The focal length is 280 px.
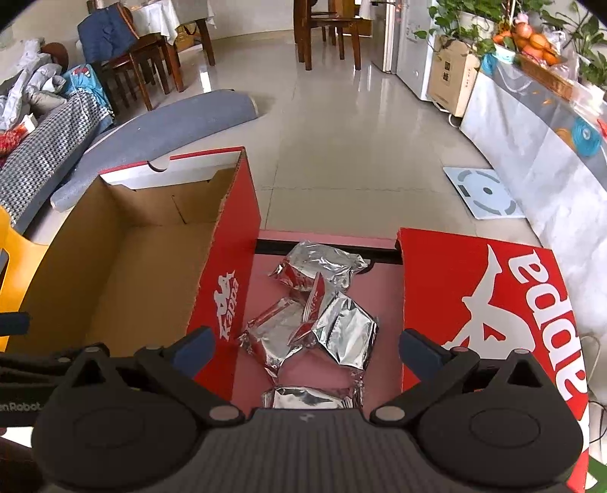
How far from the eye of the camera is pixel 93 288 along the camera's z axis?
0.308 m

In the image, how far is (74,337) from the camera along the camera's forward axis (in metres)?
0.262

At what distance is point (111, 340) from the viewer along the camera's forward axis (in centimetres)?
28.2

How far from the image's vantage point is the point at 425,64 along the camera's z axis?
42.47 inches

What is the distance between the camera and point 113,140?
1042 mm

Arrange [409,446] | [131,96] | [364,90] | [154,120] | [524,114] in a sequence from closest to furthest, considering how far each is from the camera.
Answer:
[409,446], [524,114], [154,120], [364,90], [131,96]

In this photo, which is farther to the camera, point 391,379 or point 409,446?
point 391,379

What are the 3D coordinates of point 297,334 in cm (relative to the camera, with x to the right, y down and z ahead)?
(-0.6, 6.0, 23.0)

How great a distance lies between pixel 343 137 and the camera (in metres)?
1.014

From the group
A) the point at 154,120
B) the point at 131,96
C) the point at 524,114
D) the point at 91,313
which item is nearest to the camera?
the point at 91,313

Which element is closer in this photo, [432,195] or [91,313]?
[91,313]

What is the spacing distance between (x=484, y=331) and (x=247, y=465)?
26.2 centimetres

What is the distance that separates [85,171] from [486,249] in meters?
1.371

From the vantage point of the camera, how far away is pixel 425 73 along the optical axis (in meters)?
1.110

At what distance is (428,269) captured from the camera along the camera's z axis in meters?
0.272

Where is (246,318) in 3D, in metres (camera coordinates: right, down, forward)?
(-0.064, 0.060, 0.296)

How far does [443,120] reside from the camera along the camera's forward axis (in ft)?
3.690

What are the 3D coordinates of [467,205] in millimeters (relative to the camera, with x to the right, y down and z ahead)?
(492, -174, 748)

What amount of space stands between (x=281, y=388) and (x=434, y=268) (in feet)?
0.623

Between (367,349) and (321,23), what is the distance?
2071 millimetres

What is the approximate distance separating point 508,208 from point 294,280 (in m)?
0.827

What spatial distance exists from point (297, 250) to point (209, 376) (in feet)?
0.555

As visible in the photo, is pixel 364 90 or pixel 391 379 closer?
pixel 391 379
